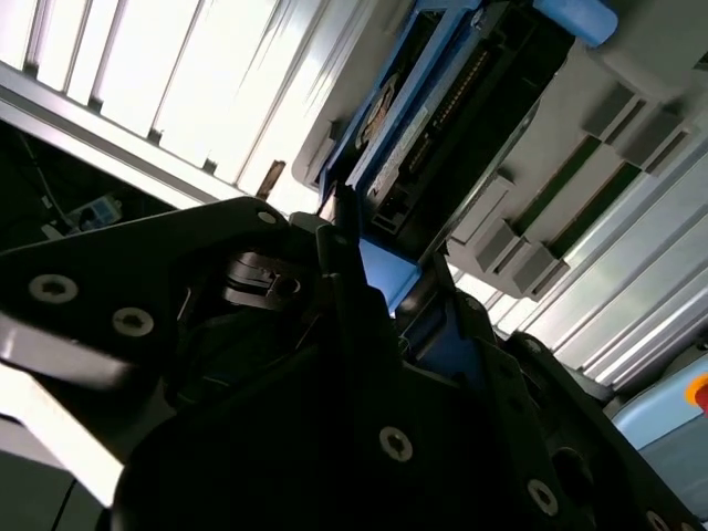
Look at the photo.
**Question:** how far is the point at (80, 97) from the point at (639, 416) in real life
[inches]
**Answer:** Looks like 19.2 inches.

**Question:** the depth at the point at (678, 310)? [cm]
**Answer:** About 35.9 centimetres from the camera.

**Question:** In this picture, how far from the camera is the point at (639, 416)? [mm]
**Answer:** Estimated at 369 millimetres.

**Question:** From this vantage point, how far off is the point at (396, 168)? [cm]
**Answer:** Somewhere near 13.4 centimetres.

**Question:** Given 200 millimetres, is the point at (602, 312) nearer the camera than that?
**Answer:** No

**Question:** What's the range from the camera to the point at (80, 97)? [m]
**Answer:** Approximately 0.274 metres.

